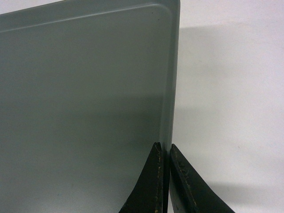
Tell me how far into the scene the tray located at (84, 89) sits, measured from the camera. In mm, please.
Somewhere near 144 mm.
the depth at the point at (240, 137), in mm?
I'd estimate 180 mm.
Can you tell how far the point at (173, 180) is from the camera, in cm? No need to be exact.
Estimated at 8 cm.
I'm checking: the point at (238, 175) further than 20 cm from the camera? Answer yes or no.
No.
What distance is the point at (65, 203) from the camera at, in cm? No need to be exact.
The camera is 11 cm from the point at (65, 203).
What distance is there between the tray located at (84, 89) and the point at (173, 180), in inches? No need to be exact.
It comes to 4 in.
